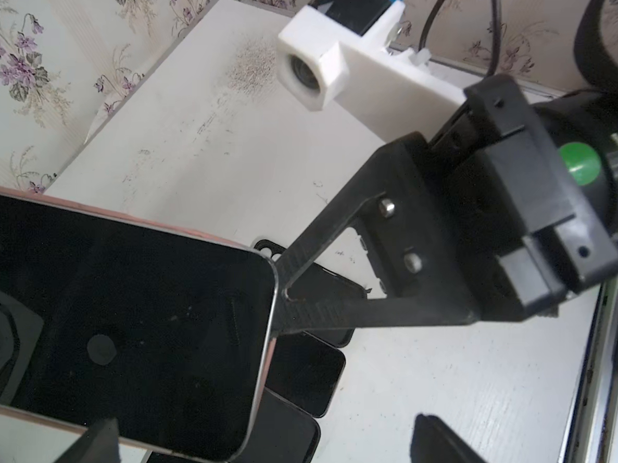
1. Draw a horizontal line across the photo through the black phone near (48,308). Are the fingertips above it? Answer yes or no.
no
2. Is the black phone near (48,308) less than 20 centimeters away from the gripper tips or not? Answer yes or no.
yes
